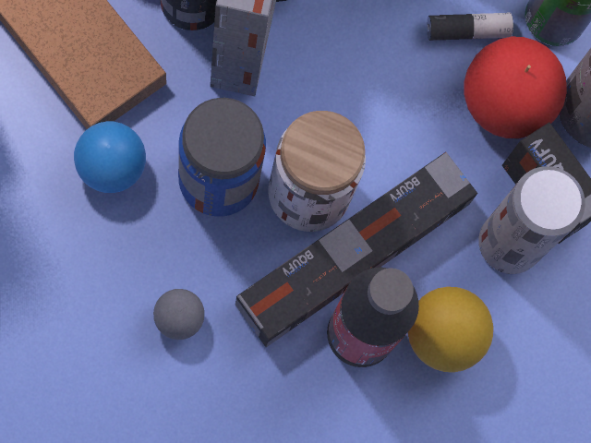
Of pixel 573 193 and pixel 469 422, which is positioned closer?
pixel 573 193

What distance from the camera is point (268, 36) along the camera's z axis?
3.923ft

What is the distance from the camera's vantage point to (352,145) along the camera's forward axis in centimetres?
106.3

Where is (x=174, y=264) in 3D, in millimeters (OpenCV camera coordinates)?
(-96, 34, 1150)

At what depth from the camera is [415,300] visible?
1.028 metres

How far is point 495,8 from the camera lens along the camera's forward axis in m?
1.230

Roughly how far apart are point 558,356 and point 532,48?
24.8 centimetres

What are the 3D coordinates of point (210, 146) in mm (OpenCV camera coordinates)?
(-63, -55, 1057)

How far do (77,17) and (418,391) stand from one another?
0.408 meters

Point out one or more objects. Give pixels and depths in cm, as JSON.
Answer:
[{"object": "battery", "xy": [469, 26], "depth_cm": 120.2}, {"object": "ball", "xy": [178, 314], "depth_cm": 110.0}]

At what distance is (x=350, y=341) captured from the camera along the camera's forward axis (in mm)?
1067

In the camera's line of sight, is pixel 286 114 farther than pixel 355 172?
Yes

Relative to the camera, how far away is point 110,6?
117.3 cm

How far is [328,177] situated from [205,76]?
0.191m

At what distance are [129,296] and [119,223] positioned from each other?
0.060 m

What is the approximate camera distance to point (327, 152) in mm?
1060

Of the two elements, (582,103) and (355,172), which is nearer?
(355,172)

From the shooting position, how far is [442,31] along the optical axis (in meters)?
1.201
